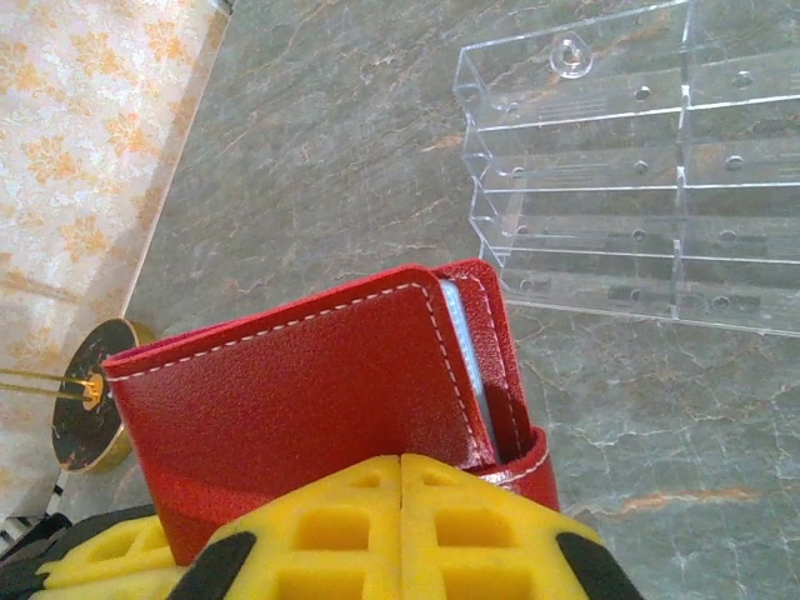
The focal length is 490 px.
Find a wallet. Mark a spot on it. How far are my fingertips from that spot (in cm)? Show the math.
Where the fingertips would meet: pixel (407, 479), depth ≈ 9.3 cm
Wallet: pixel (245, 409), depth ≈ 8.9 cm
Ahead = object depth - fingertip depth = 8.9 - 9.3 = -0.4 cm
Right of the fingertips ≈ -3.0 cm
Down from the fingertips ≈ -1.4 cm
Total distance = sqrt(ahead^2 + right^2 + down^2) = sqrt((-0.4)^2 + (-3.0)^2 + (-1.4)^2) = 3.3 cm
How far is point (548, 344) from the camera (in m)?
0.273
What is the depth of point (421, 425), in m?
0.088
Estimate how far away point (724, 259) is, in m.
0.235
